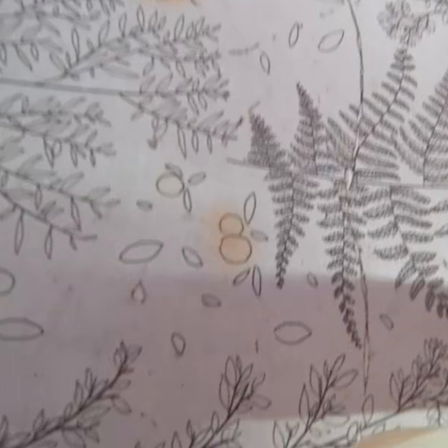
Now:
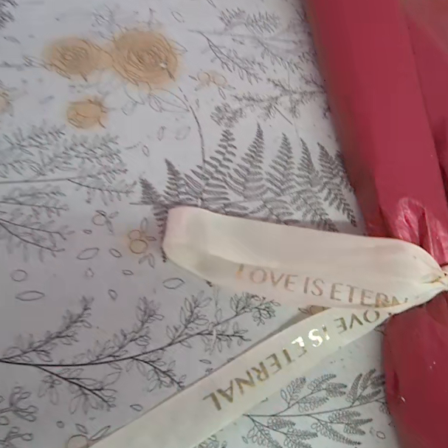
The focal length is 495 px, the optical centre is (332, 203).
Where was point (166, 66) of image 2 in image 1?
out of view
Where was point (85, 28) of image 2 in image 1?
out of view
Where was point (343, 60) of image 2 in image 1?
out of view
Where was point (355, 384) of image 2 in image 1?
out of view
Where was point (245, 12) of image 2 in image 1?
out of view
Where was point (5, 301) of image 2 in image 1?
out of view
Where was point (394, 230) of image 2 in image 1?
out of view
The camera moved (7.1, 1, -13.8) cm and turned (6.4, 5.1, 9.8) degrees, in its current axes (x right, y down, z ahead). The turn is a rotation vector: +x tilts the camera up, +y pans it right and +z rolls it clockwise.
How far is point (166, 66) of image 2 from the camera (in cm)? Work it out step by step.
Match in image 1: out of view, so can't triangulate
Estimated depth ≈ 32.7 cm
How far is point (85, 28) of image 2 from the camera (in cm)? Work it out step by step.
Match in image 1: out of view, so can't triangulate
Estimated depth ≈ 31.7 cm
